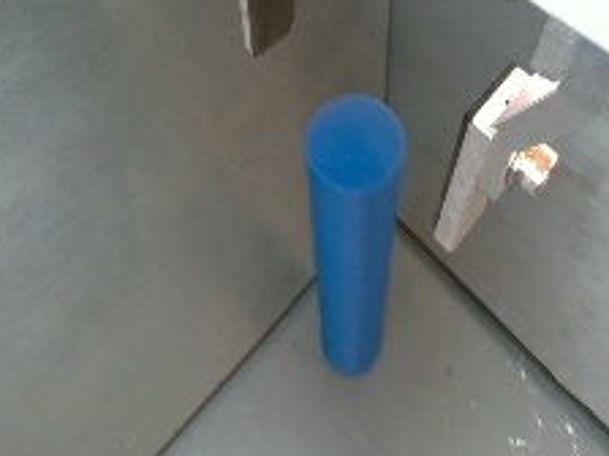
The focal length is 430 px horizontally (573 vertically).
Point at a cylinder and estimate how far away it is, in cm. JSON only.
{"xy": [354, 145], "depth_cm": 17.1}
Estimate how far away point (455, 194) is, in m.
0.114
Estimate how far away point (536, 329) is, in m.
0.270
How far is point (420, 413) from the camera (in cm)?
26.8
